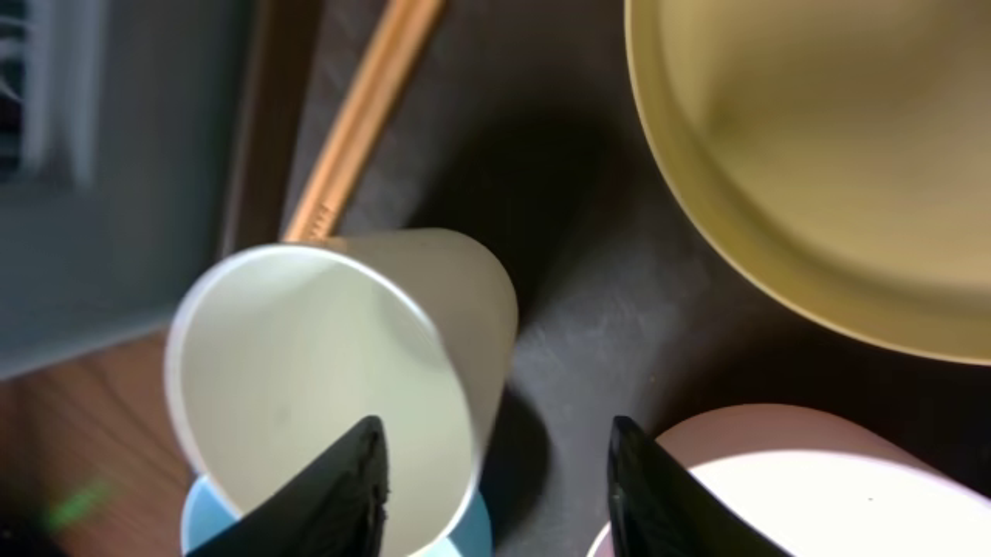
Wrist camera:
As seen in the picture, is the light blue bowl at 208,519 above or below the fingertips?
In the picture, the light blue bowl at 208,519 is below the fingertips.
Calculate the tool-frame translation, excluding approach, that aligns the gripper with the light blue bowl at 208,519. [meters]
It's 0.109 m left and 0.093 m down in the gripper's frame.
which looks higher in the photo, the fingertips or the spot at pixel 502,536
In the photo, the fingertips appear higher than the spot at pixel 502,536.
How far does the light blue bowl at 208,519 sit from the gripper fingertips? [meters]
Around 0.156 m, I'd say.
